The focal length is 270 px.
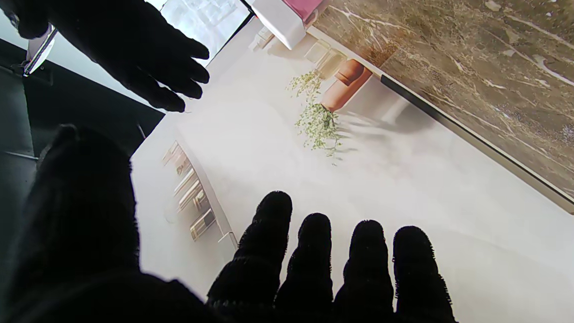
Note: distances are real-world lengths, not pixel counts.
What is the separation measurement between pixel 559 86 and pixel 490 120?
174 mm

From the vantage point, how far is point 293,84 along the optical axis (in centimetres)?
91.7

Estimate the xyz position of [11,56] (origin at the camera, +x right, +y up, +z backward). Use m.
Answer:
(-2.960, 1.121, -2.890)

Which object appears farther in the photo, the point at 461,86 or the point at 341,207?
the point at 341,207

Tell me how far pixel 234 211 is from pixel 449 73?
2.279ft

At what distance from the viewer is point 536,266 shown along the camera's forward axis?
1.533ft

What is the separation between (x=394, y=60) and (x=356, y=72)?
0.273 meters

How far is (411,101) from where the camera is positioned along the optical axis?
0.642 metres

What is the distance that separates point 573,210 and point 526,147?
17.9 cm

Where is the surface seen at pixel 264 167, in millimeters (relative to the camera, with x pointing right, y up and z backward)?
(-72, -19, -879)

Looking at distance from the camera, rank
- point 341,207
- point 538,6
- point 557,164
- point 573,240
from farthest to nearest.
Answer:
point 341,207 > point 573,240 > point 557,164 > point 538,6

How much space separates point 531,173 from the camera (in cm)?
48.2

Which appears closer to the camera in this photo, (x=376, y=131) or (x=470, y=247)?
(x=470, y=247)

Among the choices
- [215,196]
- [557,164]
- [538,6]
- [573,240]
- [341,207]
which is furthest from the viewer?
[215,196]

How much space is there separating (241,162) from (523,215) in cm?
74.4

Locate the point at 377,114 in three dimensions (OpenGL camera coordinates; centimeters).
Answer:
(23.8, 12.2, -71.9)

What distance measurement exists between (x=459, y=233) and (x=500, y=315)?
0.491 ft

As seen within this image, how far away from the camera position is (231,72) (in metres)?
1.135

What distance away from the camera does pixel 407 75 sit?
20.87 inches

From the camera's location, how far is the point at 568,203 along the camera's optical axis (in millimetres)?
447

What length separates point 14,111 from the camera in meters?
2.702

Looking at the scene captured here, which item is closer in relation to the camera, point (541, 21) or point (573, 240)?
point (541, 21)

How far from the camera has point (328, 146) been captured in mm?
773
